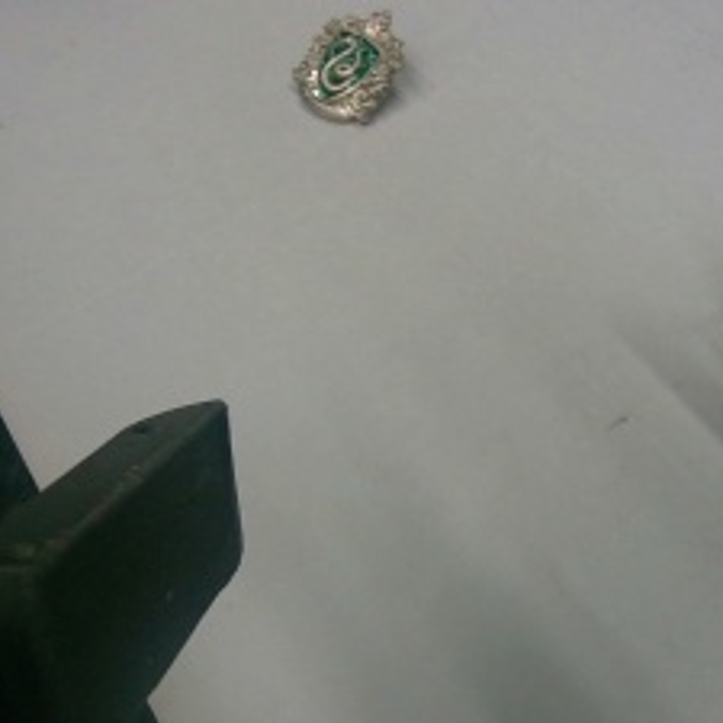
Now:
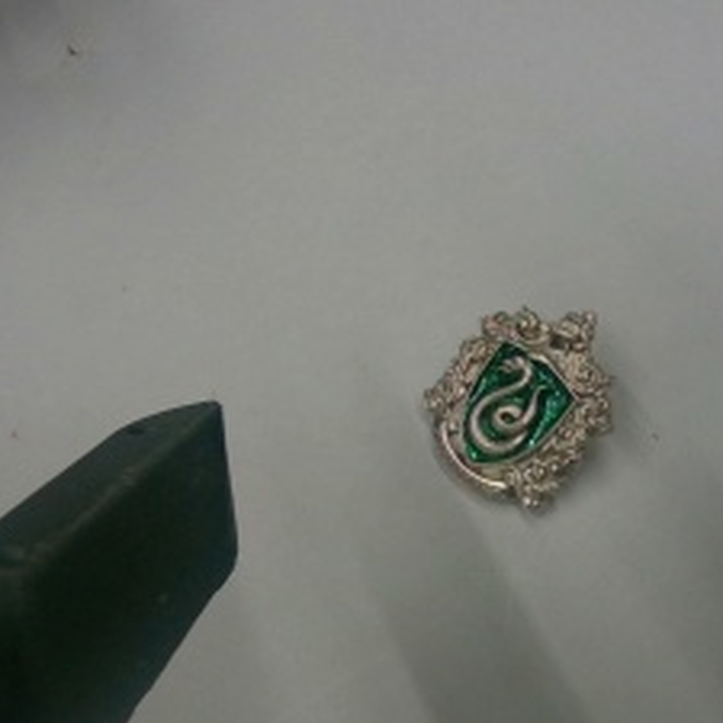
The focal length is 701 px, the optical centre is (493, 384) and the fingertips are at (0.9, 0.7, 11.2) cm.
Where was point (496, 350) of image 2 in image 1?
[335, 37]
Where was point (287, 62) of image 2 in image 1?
out of view
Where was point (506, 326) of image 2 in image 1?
[340, 24]
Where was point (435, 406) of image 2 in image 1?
[300, 76]
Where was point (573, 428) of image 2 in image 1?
[381, 70]
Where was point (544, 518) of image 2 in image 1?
[369, 126]
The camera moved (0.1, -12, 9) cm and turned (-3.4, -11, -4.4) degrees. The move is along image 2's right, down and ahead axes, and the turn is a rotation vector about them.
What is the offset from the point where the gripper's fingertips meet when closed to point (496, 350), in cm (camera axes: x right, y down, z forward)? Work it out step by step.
In image 1: (335, 37)
Lens distortion: small
Corrected for the turn = (335, 37) rotated by (3.4, 11, 4.4) degrees = (498, -15)
Disparity in y = -15 − 350 = -365 px
Pixels from centre = -15 − 384 = -399 px
Depth = (focal length × move down − pixels from centre × move ahead) ÷ disparity = (701 × (-12) − (-399) × 9) ÷ (-365) = (-8412 − (-3591)) ÷ (-365) = -4821 ÷ (-365) = 13.2 cm
Right of the camera = (x − centre x) × depth ÷ focal length = (496 − 493) × 13.2 ÷ 701 = 0.1 cm
Down from the camera = (y − centre y) × depth ÷ focal length = (350 − 384) × 13.2 ÷ 701 = -0.6 cm
From the fingertips = (right, down, depth) − fingertips = (0.1, -0.6, 13.2) − (0.9, 0.7, 11.2) = (-0.8, -1.3, 2.0) cm
Would closing now pinch that exact spot? no
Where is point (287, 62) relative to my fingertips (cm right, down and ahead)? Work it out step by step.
In image 1: out of view, so can't triangulate
Depth by eye ≈ 19.8 cm
Right of the camera = (x − centre x) × depth ÷ focal length = (287 − 493) × 19.8 ÷ 701 = -5.8 cm
Down from the camera = (y − centre y) × depth ÷ focal length = (62 − 384) × 19.8 ÷ 701 = -9.1 cm
From the fingertips = (right, down, depth) − fingertips = (-5.8, -9.1, 19.8) − (0.9, 0.7, 11.2) = (-6.7, -9.8, 8.6) cm
Would closing now pinch that exact spot? no
